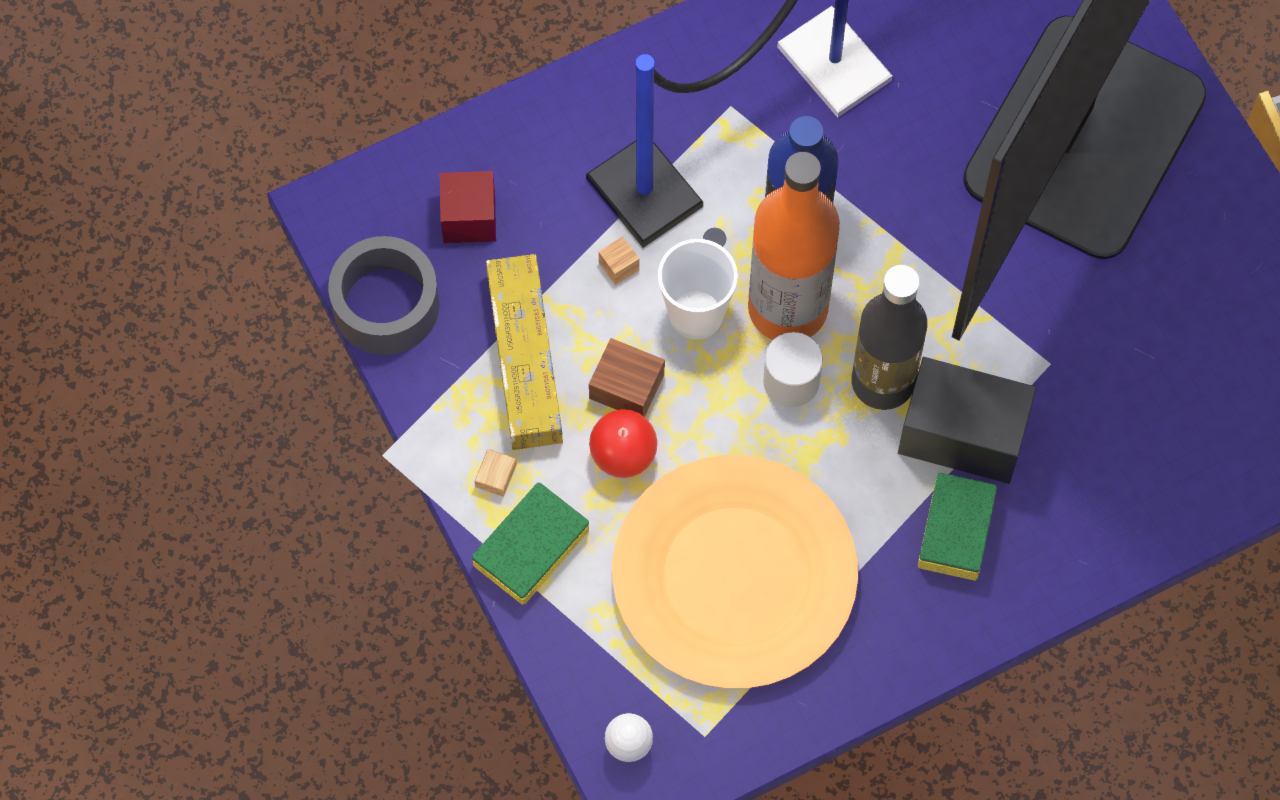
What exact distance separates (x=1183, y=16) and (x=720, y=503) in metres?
1.360

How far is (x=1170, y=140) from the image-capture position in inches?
123.03

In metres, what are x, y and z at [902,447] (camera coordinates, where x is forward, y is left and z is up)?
(3.000, -0.241, -0.044)

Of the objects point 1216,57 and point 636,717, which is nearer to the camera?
point 636,717

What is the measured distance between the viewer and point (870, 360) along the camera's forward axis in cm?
294.0

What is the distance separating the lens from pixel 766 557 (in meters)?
2.977

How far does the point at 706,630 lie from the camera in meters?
2.952

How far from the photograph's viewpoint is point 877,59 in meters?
3.152

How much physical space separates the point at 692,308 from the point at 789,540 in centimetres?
23.0

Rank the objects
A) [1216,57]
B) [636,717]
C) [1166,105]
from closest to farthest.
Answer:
1. [636,717]
2. [1166,105]
3. [1216,57]

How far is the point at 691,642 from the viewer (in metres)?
2.943

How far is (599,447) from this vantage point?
296.9 centimetres

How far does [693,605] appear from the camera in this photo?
9.713ft

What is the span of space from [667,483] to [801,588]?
0.512 feet

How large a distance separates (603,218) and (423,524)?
32.15 inches

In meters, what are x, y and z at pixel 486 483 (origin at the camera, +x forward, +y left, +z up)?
(2.989, 0.141, -0.076)

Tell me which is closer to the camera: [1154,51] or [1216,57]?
[1154,51]
